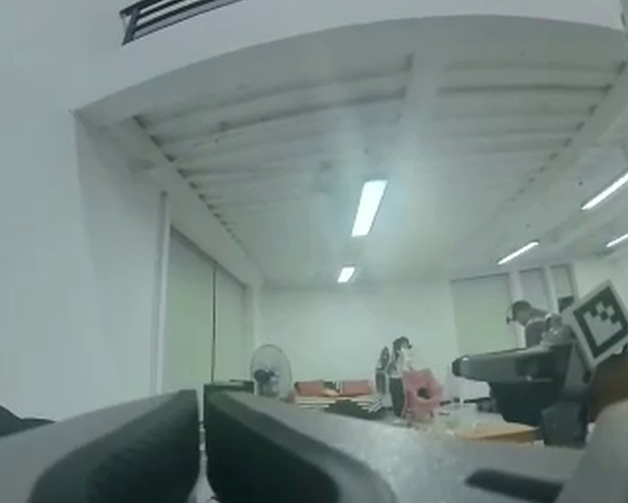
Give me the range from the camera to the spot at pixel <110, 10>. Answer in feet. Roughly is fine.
5 ft.
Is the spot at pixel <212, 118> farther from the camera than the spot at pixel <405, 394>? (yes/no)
No.
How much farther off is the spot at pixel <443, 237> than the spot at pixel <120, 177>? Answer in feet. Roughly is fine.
10 ft.
